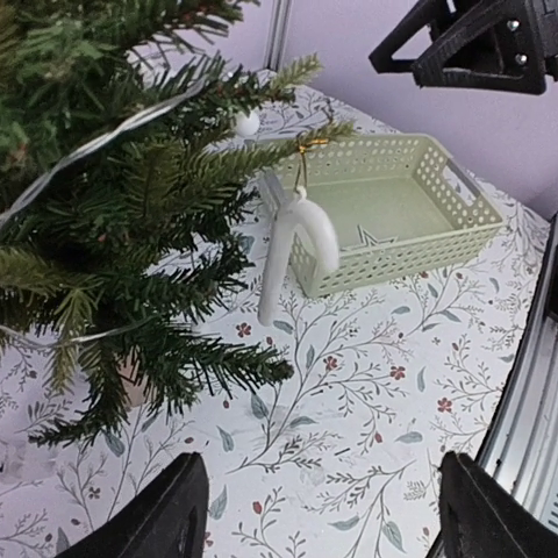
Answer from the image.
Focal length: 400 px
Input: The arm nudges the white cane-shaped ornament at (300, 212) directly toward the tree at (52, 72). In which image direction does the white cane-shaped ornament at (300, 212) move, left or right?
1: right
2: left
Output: 2
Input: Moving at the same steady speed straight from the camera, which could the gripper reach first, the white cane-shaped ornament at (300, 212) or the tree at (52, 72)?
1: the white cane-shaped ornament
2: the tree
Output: 2
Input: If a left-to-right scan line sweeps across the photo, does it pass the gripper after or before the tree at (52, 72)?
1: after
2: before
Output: 1
